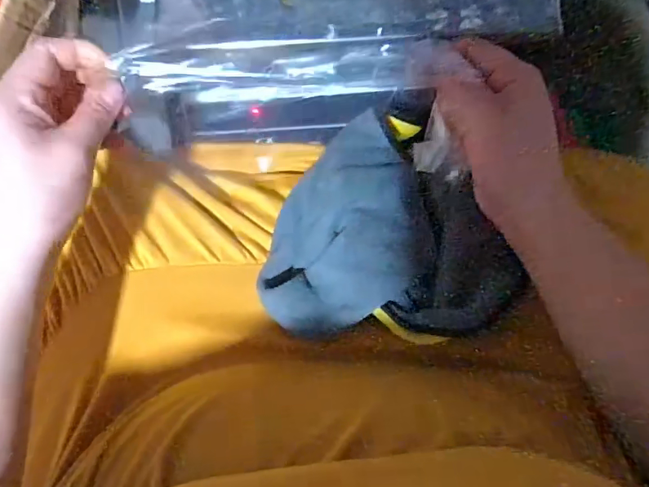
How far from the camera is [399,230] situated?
359mm

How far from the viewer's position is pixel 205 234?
40.4 cm

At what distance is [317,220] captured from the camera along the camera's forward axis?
0.379 metres

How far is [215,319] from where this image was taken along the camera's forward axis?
397 mm

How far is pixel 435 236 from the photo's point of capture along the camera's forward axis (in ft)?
1.139

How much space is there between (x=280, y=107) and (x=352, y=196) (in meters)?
0.123

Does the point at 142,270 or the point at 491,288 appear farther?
the point at 142,270

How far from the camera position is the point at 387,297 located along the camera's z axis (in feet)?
1.151

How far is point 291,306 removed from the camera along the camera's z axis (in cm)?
36.3

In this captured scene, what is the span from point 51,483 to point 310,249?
0.263m

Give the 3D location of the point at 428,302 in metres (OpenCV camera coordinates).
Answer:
(0.073, 0.041, 0.339)

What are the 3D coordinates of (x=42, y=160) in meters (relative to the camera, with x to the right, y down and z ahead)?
(-0.151, -0.045, 0.247)

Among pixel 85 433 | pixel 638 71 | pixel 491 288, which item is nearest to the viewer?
pixel 491 288

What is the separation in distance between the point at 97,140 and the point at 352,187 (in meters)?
0.191

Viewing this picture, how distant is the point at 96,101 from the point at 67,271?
180 millimetres

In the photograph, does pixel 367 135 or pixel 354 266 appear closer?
pixel 354 266

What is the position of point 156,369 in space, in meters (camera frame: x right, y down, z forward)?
(-0.138, 0.104, 0.384)

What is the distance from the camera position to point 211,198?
0.422 m

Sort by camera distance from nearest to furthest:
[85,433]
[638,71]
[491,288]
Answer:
[491,288] < [85,433] < [638,71]

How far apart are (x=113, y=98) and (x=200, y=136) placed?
0.520 ft

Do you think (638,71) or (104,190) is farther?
(638,71)

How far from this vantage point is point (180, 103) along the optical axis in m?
0.425

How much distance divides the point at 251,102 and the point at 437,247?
0.714 feet
